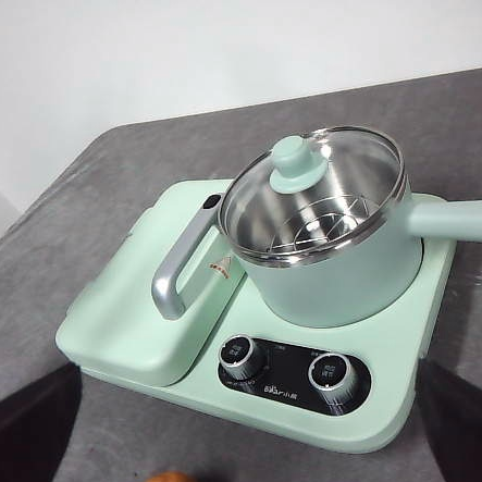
The curved steel handle at (170, 264): nearer than 790 millimetres to the end effector's fingertips?
Answer:
yes
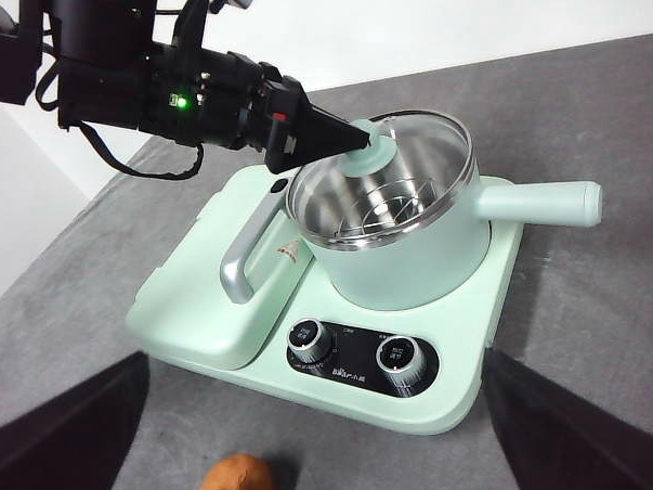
The potato at (237, 485): nearer than 100 millimetres to the end effector's fingertips?
Answer:
no
